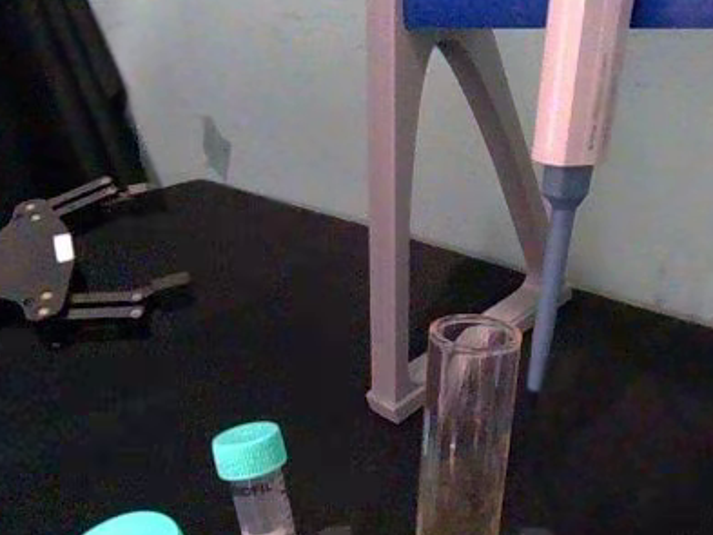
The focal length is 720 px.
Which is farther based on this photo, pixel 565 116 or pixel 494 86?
pixel 494 86

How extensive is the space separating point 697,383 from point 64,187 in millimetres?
850

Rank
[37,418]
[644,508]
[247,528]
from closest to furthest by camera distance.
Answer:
[247,528] → [644,508] → [37,418]

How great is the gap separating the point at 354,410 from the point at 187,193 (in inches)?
20.10

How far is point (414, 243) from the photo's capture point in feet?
1.983

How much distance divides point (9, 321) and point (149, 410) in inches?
4.98

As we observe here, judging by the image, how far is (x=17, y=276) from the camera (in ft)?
1.183

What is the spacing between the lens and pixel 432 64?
0.521 m

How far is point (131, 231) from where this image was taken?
2.574ft

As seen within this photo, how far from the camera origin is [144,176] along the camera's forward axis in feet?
3.361

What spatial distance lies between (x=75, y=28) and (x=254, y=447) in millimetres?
838

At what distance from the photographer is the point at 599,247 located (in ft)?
1.526

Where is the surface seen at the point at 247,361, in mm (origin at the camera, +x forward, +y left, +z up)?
(496, 74, -66)

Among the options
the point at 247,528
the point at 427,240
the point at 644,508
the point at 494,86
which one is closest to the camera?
the point at 247,528

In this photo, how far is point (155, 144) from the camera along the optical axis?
0.966m

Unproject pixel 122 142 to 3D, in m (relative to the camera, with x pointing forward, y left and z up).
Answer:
(0.984, 0.308, 0.164)

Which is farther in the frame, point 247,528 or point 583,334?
point 583,334

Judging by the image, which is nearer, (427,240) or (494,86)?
(494,86)

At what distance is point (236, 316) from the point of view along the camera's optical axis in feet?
1.828

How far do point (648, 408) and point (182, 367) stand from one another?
1.019ft

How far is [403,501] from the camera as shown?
0.348 m

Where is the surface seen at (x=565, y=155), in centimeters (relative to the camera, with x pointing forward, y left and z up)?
(24.9, -7.3, 3.9)

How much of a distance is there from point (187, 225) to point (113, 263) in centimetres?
8.9
